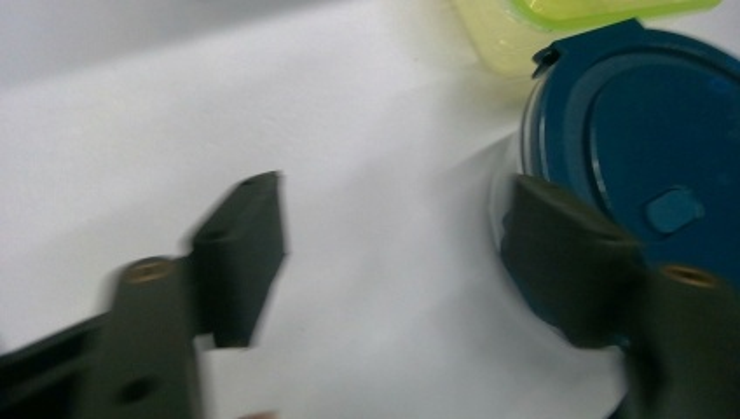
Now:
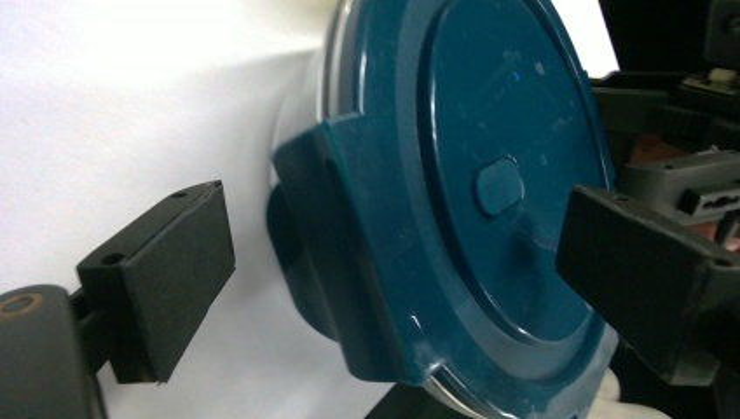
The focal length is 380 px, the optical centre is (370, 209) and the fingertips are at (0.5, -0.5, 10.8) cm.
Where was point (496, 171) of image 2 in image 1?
[665, 201]
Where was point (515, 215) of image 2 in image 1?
[694, 229]
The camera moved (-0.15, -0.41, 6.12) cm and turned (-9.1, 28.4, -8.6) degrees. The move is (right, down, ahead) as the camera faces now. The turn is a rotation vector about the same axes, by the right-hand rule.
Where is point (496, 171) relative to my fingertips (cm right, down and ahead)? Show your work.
In image 1: (665, 201)
Lens distortion: small
Corrected for the turn = (665, 201) rotated by (9.1, -28.4, 8.6) degrees = (437, 170)
Parallax in x = 437 - 496 = -59 px
Pixels from centre = 437 - 370 = 67 px
Depth = (focal length * move right - pixels from centre * move ahead) / parallax = (380 * (-0.15) - 67 * 6.12) / (-59) = (-57 - 410.04) / (-59) = -467.04 / (-59) = 7.9 cm
Right of the camera = (x - centre x) * depth / focal length = (496 - 370) * 7.9 / 380 = 2.6 cm
Down from the camera = (y - centre y) * depth / focal length = (171 - 209) * 7.9 / 380 = -0.8 cm
From the fingertips = (right, down, depth) - fingertips = (2.6, -0.8, 7.9) - (0.5, -0.5, 10.8) = (2.1, -0.3, -2.9) cm
Between the fingers? maybe
